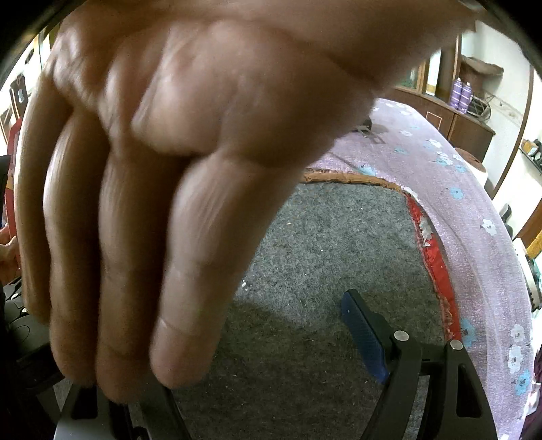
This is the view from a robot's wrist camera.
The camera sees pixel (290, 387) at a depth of 8.9 cm.
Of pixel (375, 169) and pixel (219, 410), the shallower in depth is pixel (219, 410).
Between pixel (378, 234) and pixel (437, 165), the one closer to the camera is pixel (378, 234).
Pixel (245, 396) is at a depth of 8.7 cm.
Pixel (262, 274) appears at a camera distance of 13.2 cm.
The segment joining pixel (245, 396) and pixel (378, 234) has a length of 13.8 cm.
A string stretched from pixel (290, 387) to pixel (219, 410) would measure 4.1 cm.
